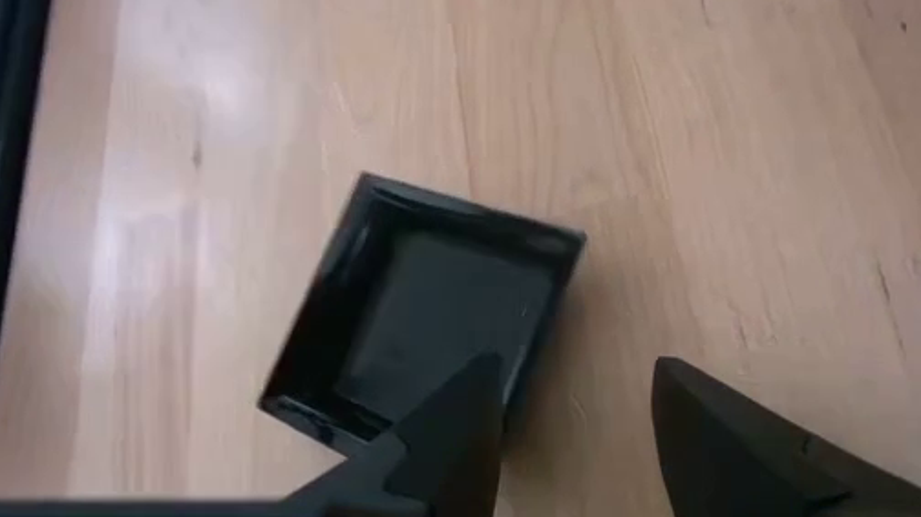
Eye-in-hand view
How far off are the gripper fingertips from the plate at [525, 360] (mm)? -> 19
